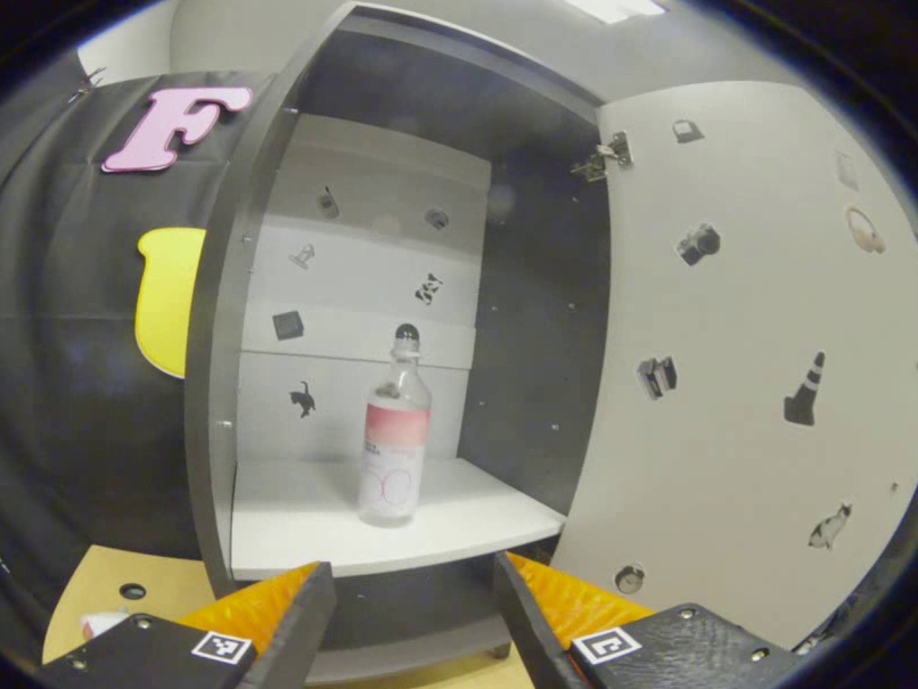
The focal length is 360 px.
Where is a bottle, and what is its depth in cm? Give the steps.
Pixel: (398, 405)
Edges: (365, 422), (428, 428)
Apparent size = √((428 - 365)² + (428 - 422)²) = 63 px
True size ≈ 2.5 cm
Distance from the camera = focal length × true size / apparent size = 360 × 2.5 / 63 = 14.3 cm
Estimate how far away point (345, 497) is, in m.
0.180
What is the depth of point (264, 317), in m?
0.197
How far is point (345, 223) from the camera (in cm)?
20.8
